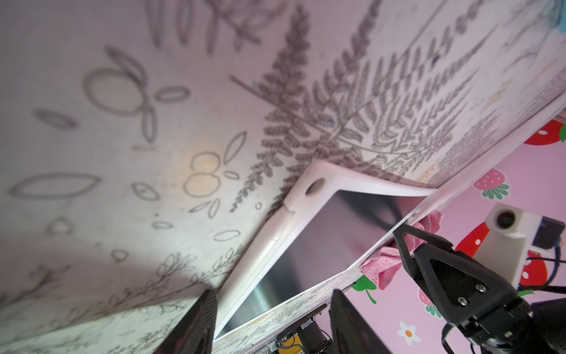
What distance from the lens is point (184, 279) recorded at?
7.5cm

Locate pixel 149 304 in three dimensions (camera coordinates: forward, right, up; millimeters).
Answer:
(75, -48, -43)

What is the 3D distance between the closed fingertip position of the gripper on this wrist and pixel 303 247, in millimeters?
25

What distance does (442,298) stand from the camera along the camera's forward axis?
0.231 m

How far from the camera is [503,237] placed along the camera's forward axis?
0.228 meters

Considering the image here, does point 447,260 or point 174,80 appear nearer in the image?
point 174,80

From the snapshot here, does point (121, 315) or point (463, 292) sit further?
point (463, 292)

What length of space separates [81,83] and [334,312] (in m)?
0.098

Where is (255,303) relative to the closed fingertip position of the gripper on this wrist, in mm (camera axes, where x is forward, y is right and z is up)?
(36, -14, -24)

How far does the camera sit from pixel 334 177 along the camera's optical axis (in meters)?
0.076

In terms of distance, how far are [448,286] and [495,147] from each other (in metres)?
0.183

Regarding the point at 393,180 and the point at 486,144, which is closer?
the point at 393,180

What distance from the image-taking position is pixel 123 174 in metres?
0.038

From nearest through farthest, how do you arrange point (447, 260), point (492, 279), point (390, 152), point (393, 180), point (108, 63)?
1. point (108, 63)
2. point (390, 152)
3. point (393, 180)
4. point (492, 279)
5. point (447, 260)

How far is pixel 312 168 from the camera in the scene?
0.223 ft

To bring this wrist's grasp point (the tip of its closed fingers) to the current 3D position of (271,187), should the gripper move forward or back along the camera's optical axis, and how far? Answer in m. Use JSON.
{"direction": "back", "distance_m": 0.031}

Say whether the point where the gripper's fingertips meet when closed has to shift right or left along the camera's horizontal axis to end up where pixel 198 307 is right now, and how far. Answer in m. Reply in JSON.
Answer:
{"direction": "left", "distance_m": 0.031}

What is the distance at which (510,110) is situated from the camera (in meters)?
0.166

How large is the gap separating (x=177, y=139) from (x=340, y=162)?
0.187ft

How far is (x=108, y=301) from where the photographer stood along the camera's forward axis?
60 millimetres

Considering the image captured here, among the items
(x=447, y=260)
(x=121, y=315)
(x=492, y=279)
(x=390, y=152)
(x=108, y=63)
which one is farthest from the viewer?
(x=447, y=260)

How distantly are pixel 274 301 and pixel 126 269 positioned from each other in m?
0.135

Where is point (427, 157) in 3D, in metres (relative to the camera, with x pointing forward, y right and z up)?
(0.130, 0.099, 0.016)

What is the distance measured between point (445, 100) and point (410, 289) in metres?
0.768

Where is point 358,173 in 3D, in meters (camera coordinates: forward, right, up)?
(0.088, 0.036, 0.004)

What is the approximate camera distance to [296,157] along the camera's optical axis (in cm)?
6.1
